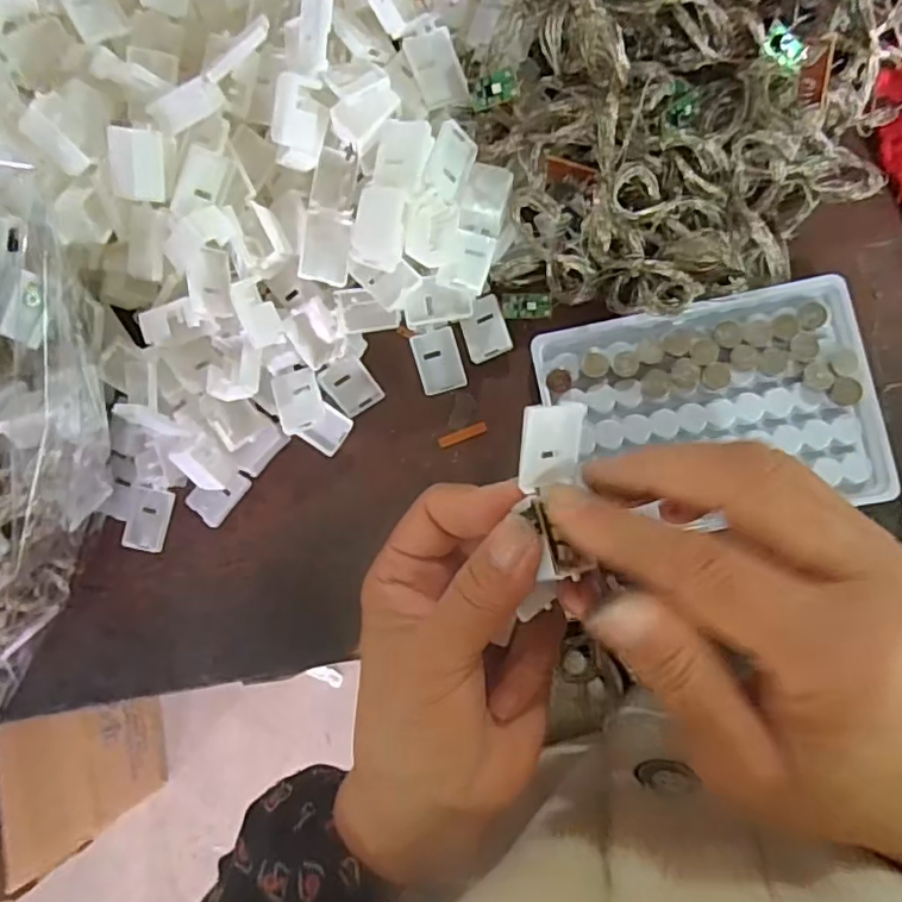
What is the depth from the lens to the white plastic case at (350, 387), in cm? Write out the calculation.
Opposite edges: (332, 361), (368, 409)
True span across the view: about 2.7 cm
Apparent span = sqrt((368 - 332)^2 + (409 - 361)^2) = 60 px
Focal length: about 670 px
Depth = focal length * true span / apparent span = 670 * 2.7 / 60 = 30.2 cm
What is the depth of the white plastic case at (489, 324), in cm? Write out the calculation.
Opposite edges: (475, 301), (496, 357)
True span across the view: about 2.7 cm
Apparent span = sqrt((496 - 475)^2 + (357 - 301)^2) = 60 px
Depth = focal length * true span / apparent span = 670 * 2.7 / 60 = 30.2 cm
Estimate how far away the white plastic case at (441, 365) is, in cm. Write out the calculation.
Opposite edges: (429, 330), (447, 392)
True span across the view: about 2.9 cm
Apparent span = sqrt((447 - 429)^2 + (392 - 330)^2) = 65 px
Depth = focal length * true span / apparent span = 670 * 2.9 / 65 = 29.9 cm
